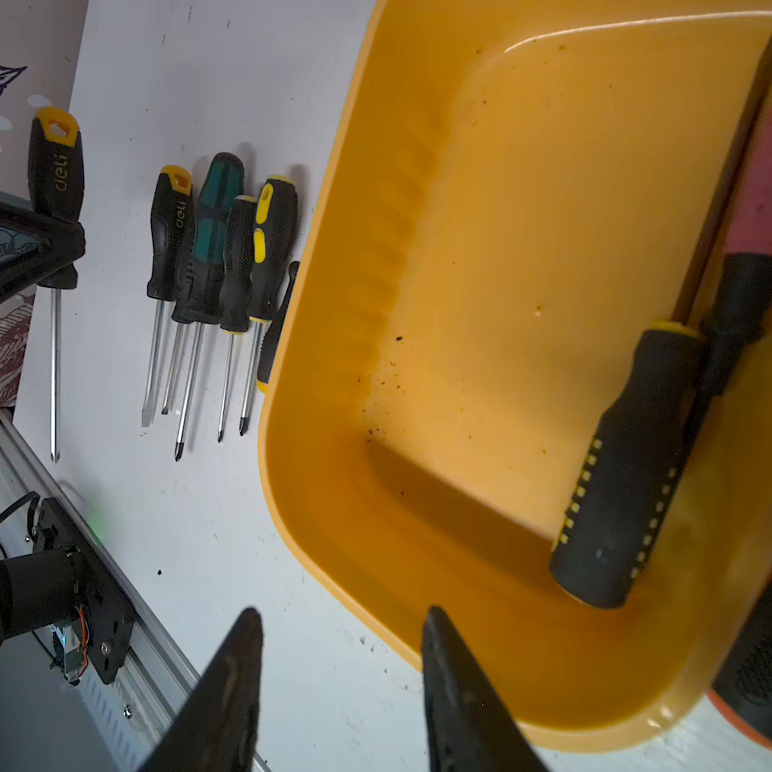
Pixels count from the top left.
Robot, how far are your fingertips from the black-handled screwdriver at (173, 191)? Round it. About 31 cm from the black-handled screwdriver at (173, 191).
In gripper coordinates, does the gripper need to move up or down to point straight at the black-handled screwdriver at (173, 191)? It's up.
